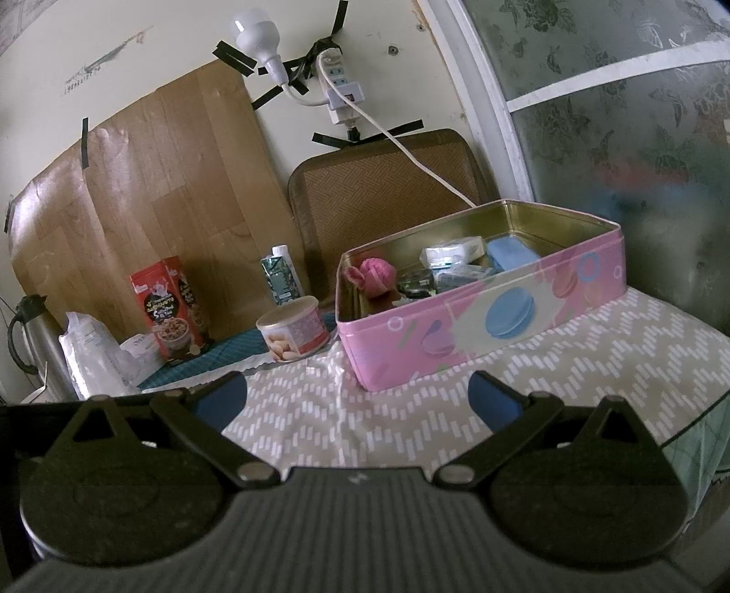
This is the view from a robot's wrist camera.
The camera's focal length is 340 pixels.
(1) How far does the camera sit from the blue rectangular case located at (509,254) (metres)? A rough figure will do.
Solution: 0.38 metres
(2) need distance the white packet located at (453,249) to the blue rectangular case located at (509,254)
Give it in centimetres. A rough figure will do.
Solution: 8 centimetres
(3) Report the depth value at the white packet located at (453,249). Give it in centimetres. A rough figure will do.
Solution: 45 centimetres
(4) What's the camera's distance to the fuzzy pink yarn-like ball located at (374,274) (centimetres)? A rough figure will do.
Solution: 49 centimetres
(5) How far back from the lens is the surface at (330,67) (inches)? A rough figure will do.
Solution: 21 inches
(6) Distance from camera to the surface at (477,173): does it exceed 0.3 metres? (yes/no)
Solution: Yes
